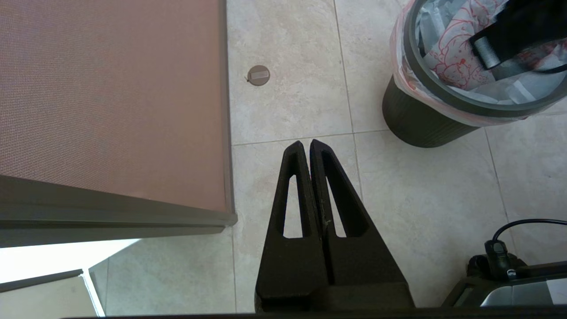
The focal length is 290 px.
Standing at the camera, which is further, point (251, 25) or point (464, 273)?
point (251, 25)

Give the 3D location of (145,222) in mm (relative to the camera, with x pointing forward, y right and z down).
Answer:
(300, -141, 61)

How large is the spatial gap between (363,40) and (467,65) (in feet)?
1.126

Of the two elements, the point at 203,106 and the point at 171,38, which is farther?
the point at 203,106

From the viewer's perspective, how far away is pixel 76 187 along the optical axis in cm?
20.6

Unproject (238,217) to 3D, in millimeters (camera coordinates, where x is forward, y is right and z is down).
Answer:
(693, -105, 129)

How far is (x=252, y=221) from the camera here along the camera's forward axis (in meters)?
0.687

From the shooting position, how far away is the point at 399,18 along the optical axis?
1.512 feet

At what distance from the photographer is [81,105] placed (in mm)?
235

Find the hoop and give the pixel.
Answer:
[416, 71]

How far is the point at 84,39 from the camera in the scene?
9.71 inches

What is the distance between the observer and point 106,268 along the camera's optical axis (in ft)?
2.278

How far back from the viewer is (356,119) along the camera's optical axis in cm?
71.2

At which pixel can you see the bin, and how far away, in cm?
(425, 119), 52.7 cm

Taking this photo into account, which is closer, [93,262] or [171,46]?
[171,46]

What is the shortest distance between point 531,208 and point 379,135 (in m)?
0.360

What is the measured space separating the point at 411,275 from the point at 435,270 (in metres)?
0.053

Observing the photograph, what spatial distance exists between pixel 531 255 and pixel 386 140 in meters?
0.386

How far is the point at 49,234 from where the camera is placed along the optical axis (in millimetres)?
210
